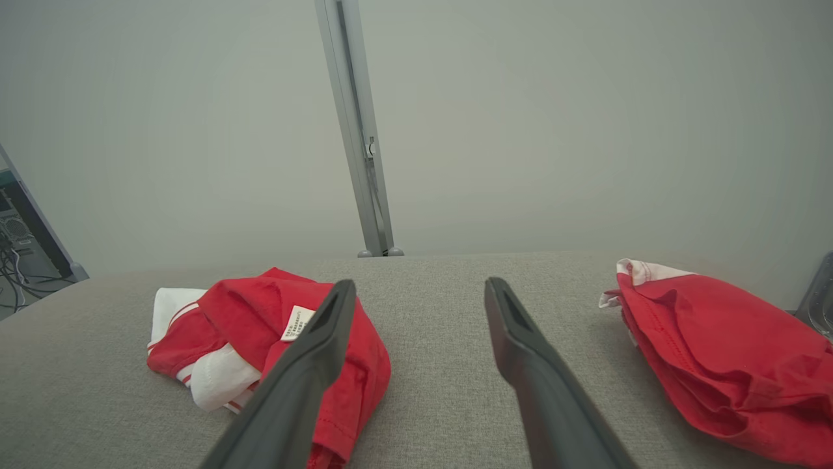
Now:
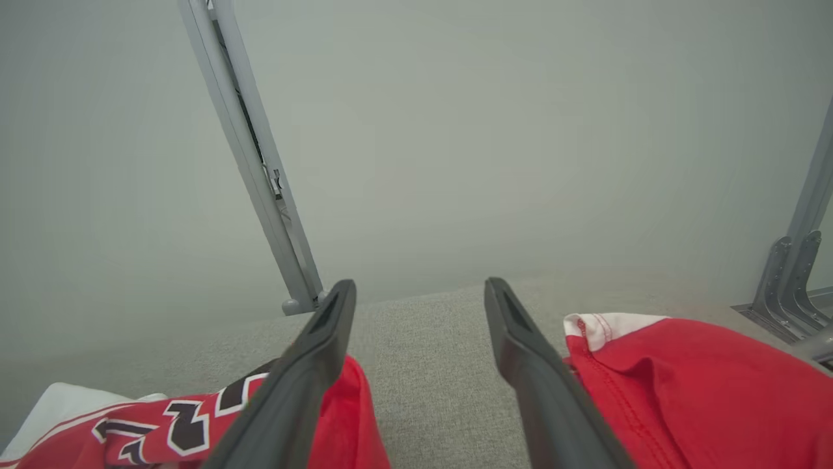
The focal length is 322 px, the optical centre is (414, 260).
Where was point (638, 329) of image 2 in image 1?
[671, 277]
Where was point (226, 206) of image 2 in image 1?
[326, 166]
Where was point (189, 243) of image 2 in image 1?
[291, 195]
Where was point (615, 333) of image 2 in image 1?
[654, 277]
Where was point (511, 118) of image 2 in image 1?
[586, 110]
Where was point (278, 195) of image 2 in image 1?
[370, 160]
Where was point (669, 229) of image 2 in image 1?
[723, 228]
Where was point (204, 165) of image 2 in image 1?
[313, 130]
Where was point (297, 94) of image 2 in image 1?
[399, 75]
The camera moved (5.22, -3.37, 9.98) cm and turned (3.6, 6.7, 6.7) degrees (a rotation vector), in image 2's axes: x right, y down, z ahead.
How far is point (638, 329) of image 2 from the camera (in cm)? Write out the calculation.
Same point in image 1: (671, 277)
Lens distortion: small
Corrected for the turn = (671, 277) rotated by (-3.6, -6.7, -6.7) degrees = (616, 269)
Shift in y = 269 - 329 = -60 px
Pixels from centre = 269 - 260 = 9 px
Depth = (focal length * move down - pixels from centre * move ahead) / shift = (322 * (-3.37) - 9 * 9.98) / (-60) = (-1085.14 - 89.82) / (-60) = -1174.96 / (-60) = 19.6 cm
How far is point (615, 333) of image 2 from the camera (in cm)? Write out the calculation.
Same point in image 1: (654, 277)
Lens distortion: small
Corrected for the turn = (654, 277) rotated by (-3.6, -6.7, -6.7) degrees = (602, 271)
Shift in y = 271 - 333 = -62 px
Pixels from centre = 271 - 260 = 11 px
Depth = (focal length * move down - pixels from centre * move ahead) / shift = (322 * (-3.37) - 11 * 9.98) / (-62) = (-1085.14 - 109.78) / (-62) = -1194.92 / (-62) = 19.3 cm
